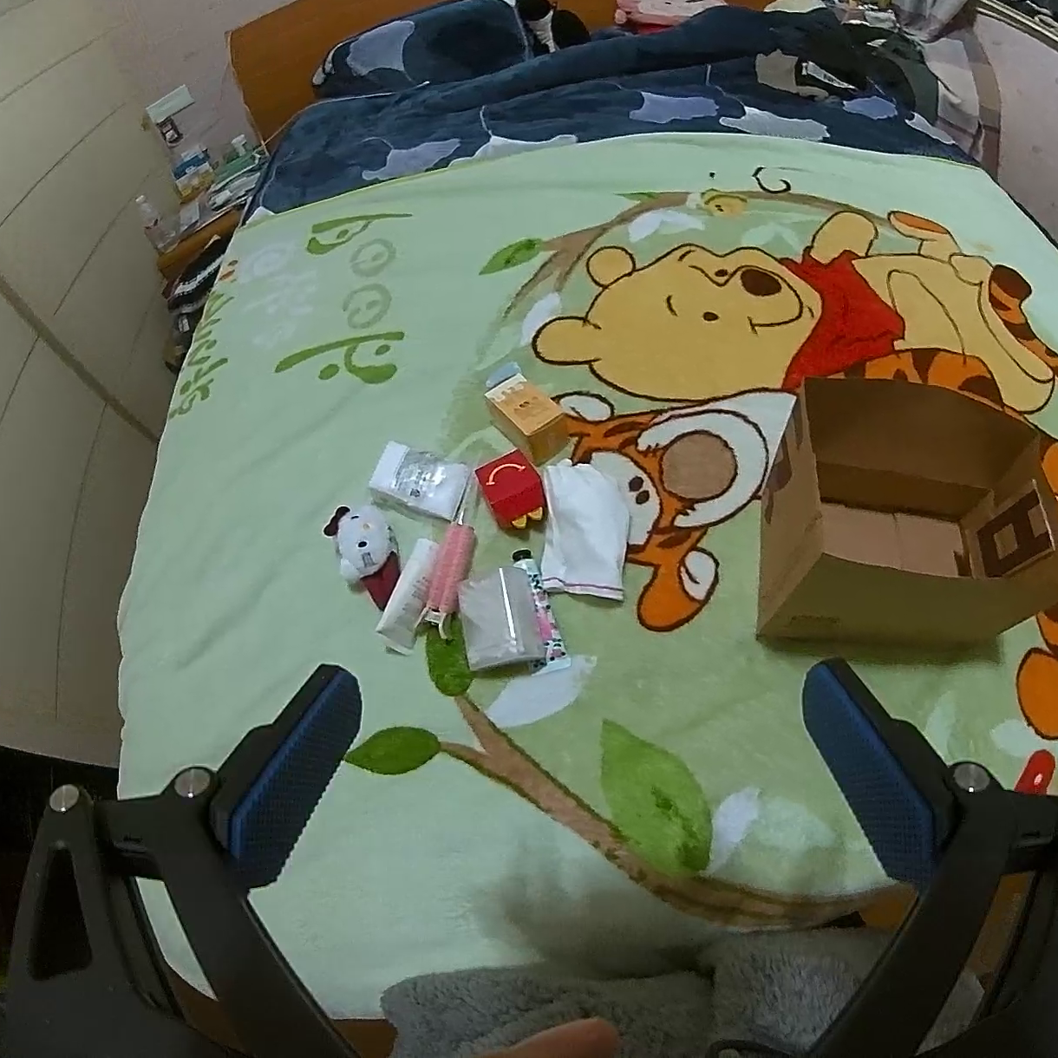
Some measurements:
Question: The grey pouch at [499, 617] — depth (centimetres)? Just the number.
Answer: 43.1

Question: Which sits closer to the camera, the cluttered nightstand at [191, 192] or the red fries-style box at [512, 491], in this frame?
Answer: red fries-style box

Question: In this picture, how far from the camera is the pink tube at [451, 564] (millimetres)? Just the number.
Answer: 474

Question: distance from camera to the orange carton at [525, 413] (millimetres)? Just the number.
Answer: 508

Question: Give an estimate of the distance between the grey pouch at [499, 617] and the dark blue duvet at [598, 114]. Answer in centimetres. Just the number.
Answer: 101.8

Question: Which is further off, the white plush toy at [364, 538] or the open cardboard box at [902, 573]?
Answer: white plush toy

